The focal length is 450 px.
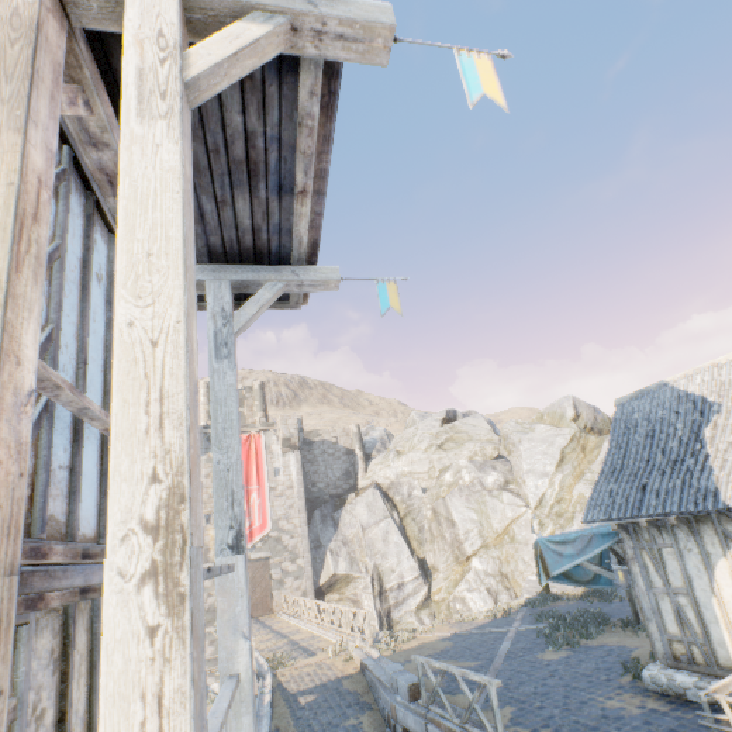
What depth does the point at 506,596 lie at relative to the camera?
27973mm

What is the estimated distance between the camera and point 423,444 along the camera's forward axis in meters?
40.6

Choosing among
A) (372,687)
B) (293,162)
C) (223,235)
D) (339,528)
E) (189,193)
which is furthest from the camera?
(339,528)

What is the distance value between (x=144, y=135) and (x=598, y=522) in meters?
11.0

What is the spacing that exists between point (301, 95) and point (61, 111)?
153cm

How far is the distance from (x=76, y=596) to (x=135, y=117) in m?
2.31

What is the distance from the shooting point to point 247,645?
3731 millimetres

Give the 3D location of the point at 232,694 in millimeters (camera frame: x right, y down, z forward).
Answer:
(-932, 2327, 3110)

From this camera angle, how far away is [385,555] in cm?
3473

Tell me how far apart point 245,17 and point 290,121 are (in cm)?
96

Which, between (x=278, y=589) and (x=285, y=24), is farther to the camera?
(x=278, y=589)

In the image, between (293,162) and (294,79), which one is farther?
(293,162)

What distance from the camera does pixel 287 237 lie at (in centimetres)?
487

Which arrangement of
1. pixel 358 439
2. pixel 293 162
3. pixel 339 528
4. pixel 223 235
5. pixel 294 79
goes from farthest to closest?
pixel 358 439, pixel 339 528, pixel 223 235, pixel 293 162, pixel 294 79

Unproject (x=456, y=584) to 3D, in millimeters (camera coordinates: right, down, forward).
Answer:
(6562, 15764, 31013)

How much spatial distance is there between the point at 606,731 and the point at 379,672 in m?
7.24

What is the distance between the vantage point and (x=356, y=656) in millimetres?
15244

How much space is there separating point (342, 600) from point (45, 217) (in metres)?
36.6

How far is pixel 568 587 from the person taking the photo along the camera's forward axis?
65.6 ft

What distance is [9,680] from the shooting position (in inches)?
59.4

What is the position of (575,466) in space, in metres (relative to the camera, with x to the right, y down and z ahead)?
(15.27, 7.39, 31.44)

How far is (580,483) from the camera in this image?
98.1 ft
